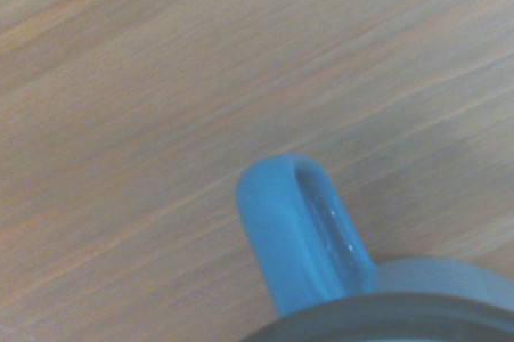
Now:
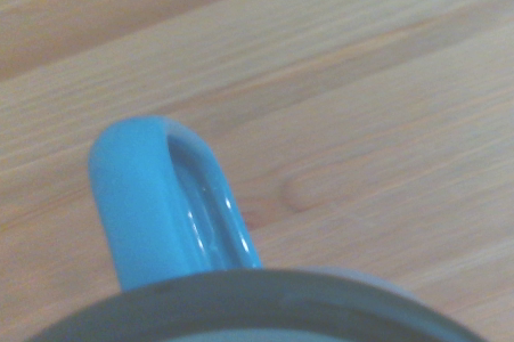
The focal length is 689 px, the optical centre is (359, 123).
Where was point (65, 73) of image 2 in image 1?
out of view
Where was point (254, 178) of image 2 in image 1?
out of view
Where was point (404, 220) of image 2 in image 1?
[67, 330]
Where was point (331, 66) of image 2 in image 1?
out of view
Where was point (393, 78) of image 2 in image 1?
[24, 97]
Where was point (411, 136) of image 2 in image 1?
[64, 193]
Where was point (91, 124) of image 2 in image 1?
out of view
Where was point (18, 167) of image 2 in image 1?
out of view
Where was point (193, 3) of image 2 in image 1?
out of view
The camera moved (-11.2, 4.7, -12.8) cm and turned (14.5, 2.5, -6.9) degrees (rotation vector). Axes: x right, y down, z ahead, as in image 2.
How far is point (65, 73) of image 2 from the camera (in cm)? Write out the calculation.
Match in image 1: out of view, so can't triangulate
Depth by eye ≈ 31.3 cm
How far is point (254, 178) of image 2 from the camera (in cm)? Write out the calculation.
Match in image 1: out of view, so can't triangulate
Depth by eye ≈ 29.7 cm
